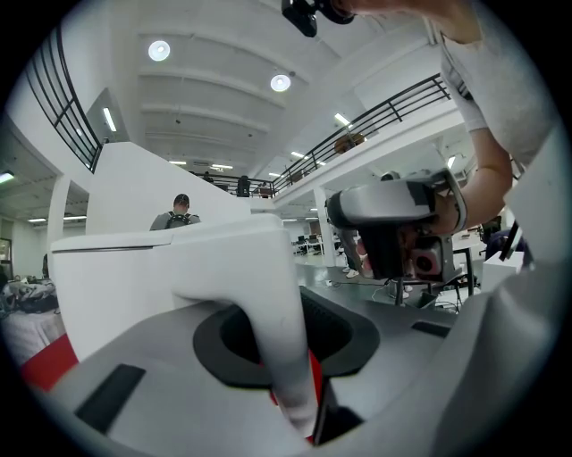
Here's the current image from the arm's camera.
Query: For this image, determine the depth of point <219, 131>.
(a) 1.3 m (b) 5.8 m (c) 2.2 m (d) 3.5 m
Result: d
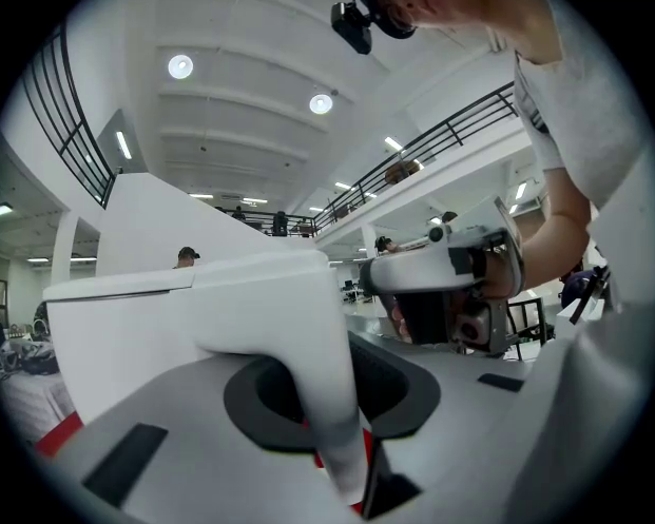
Query: For this image, determine the depth of point <286, 240>.
(a) 3.9 m (b) 7.4 m
Result: a
